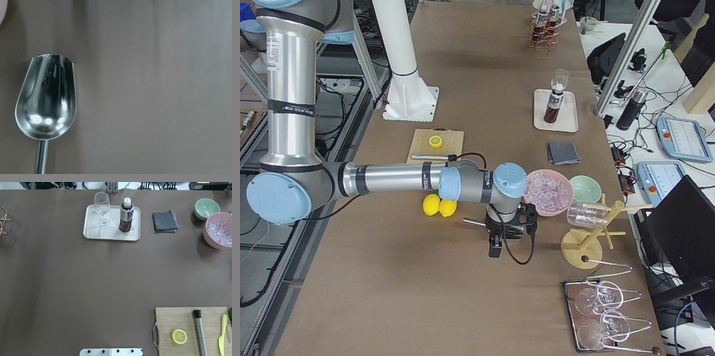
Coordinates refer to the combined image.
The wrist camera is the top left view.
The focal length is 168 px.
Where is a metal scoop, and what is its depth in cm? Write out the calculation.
Position in the image: (45, 105)
Opposite edges: (16, 105), (72, 121)
Size in the image = √((72 - 16)² + (121 - 105)²) = 58 px
Physical size ≈ 9.5 cm
Distance = focal length × physical size / size in the image = 168 × 9.5 / 58 = 27.5 cm
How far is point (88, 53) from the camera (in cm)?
31.1
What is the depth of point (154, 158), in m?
0.34
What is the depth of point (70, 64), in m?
0.30
